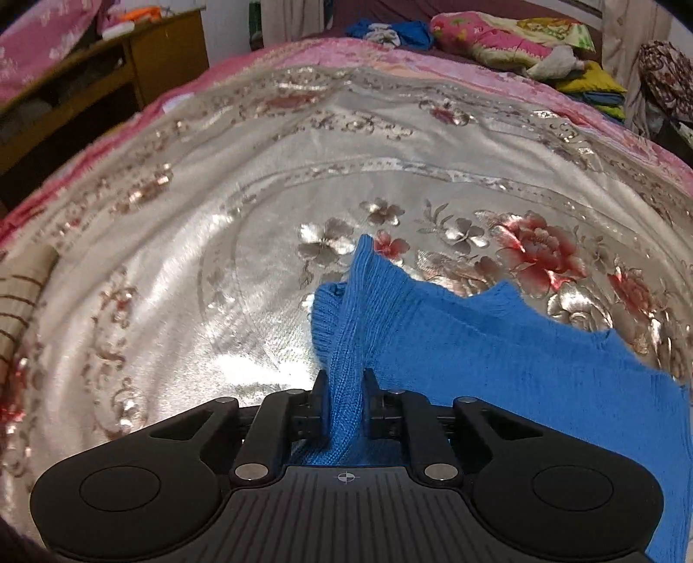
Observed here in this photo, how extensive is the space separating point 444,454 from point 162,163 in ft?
1.55

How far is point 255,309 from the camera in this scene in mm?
226

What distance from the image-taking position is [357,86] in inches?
19.61

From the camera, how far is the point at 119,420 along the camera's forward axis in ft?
0.55

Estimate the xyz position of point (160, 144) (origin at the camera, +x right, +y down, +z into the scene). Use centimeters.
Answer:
(-30.0, -24.6, 40.9)

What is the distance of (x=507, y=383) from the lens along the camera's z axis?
0.16 meters

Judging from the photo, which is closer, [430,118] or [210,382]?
[210,382]

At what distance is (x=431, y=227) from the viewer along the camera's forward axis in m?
0.29

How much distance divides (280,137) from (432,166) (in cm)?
19.4

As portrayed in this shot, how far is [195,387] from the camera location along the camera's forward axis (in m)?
0.19

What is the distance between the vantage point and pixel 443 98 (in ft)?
1.57

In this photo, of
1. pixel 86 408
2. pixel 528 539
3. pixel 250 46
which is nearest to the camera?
pixel 528 539

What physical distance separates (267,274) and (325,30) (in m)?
2.06

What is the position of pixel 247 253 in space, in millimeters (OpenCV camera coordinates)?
(-83, -37, 256)

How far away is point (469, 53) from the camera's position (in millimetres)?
1035

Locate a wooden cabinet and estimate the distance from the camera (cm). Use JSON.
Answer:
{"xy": [143, 65], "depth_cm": 73.6}

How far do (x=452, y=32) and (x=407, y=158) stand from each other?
1.30 meters
